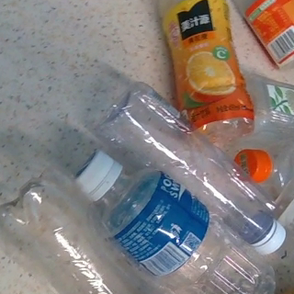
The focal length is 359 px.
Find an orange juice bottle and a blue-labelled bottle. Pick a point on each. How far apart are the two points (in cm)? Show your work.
Orange juice bottle: at (206, 62), depth ≈ 30.3 cm
Blue-labelled bottle: at (162, 223), depth ≈ 22.7 cm
Gap in the image plane ≈ 13.6 cm
Depth gap = 30.3 - 22.7 = 7.6 cm
Distance = sqrt(gap in the image plane^2 + depth gap^2) = sqrt(13.6^2 + 7.6^2) = 15.6 cm
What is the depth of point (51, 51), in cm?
29.9
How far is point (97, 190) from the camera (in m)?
0.233
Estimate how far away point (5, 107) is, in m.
0.267
